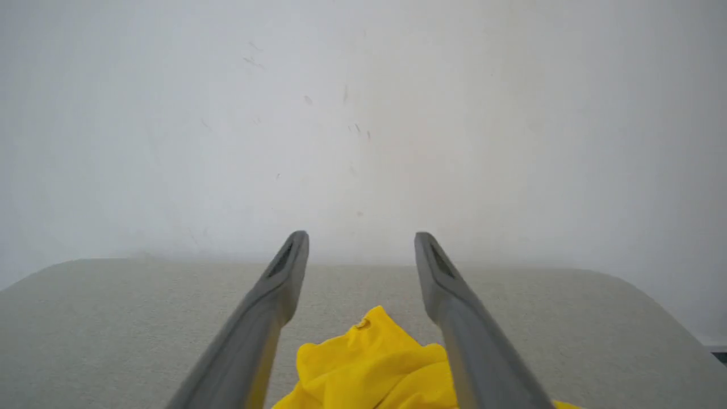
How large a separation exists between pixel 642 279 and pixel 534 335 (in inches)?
14.67

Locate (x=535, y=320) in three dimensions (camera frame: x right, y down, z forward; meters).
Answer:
(0.206, 0.138, 0.326)

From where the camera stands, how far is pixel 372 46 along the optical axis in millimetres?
408

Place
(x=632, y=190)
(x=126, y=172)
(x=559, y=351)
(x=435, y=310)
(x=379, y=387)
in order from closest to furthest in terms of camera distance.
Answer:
(x=435, y=310)
(x=379, y=387)
(x=559, y=351)
(x=632, y=190)
(x=126, y=172)

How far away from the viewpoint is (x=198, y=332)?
1.119 ft

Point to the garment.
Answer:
(369,363)

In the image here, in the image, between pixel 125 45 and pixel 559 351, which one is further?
pixel 125 45

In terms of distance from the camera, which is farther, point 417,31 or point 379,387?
point 417,31

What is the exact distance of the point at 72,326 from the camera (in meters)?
0.365

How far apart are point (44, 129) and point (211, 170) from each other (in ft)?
1.390

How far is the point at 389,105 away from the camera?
1.444ft

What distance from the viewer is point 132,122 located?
1.801 ft

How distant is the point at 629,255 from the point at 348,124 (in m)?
0.541

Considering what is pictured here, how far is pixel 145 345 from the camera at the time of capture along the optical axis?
32.8 cm

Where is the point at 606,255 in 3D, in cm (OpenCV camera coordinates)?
(43.6, 9.4, 48.3)

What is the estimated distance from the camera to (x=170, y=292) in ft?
1.380

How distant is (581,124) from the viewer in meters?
0.399

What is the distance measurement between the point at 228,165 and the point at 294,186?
13.9cm
